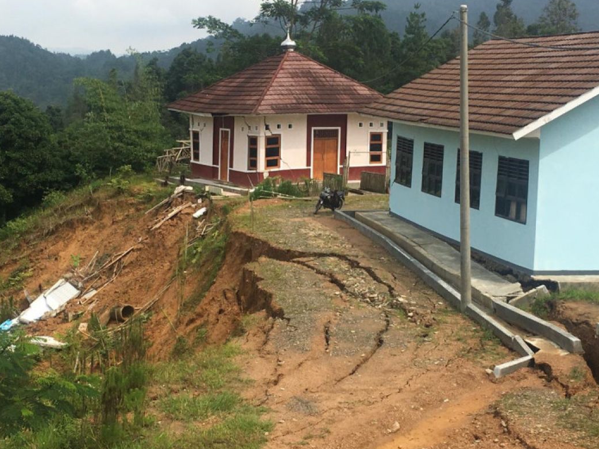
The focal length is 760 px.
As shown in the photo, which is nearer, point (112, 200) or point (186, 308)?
point (186, 308)

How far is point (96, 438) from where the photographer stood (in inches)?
334

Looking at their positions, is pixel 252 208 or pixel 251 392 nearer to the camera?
pixel 251 392

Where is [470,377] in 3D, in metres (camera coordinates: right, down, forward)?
(2.34, 2.10, 10.47)

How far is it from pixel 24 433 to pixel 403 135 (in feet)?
45.9

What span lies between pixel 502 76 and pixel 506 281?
5.13 m

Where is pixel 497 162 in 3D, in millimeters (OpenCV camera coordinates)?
(4013, -1262, 15465)

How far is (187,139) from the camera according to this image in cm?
4631

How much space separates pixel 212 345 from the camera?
13300 millimetres

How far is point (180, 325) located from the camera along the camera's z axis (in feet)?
54.2

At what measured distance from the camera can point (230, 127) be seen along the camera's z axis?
27834 mm

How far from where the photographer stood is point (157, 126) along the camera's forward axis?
31594mm

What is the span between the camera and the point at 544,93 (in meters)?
14.5

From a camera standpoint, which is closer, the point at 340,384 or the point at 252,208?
the point at 340,384

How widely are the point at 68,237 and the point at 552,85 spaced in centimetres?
1785

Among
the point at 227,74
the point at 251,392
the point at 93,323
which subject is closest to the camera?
the point at 251,392

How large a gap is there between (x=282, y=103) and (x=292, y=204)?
15.5ft

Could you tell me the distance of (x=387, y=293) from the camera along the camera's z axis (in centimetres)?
1454

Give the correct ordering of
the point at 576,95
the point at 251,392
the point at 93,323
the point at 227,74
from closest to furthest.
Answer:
1. the point at 251,392
2. the point at 576,95
3. the point at 93,323
4. the point at 227,74

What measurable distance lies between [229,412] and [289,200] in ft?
50.6

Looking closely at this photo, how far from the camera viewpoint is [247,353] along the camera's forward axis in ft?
38.4

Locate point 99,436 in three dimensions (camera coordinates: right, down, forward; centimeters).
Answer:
(-223, 236, 847)

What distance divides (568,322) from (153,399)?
268 inches
